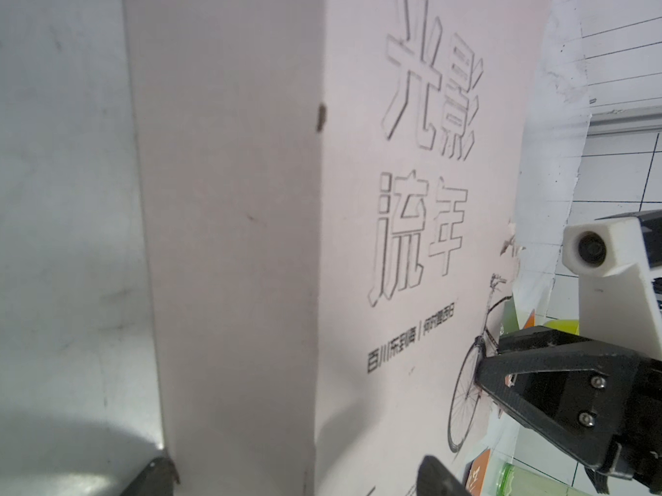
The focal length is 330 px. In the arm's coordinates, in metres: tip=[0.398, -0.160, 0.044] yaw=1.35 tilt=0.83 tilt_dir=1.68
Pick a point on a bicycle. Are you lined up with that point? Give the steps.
Bicycle: pixel (466, 396)
Going straight down, the gripper lands at: (286, 470)
Gap right in the image ≈ 0.138 m
Gap up in the image ≈ -0.032 m, after correcting for the viewing angle (in raw pixels, the point is above the landing spot)
Image right, in the arm's axes = (cos(yaw), sin(yaw)) = (cos(1.35), sin(1.35)) = (0.219, 0.976)
Image up, in the arm's axes = (-sin(yaw), cos(yaw)) = (-0.976, 0.219)
Move = gap right × image right + gap up × image up = 0.138 × (0.219, 0.976) + (-0.032) × (-0.976, 0.219) = (0.061, 0.128) m
New position = tip + move = (0.398, -0.160) + (0.061, 0.128) = (0.459, -0.032) m
Distance to move = √(0.061² + 0.128²) = 0.142 m
Lined up (within 0.02 m)? 0.142 ≥ 0.02, so no
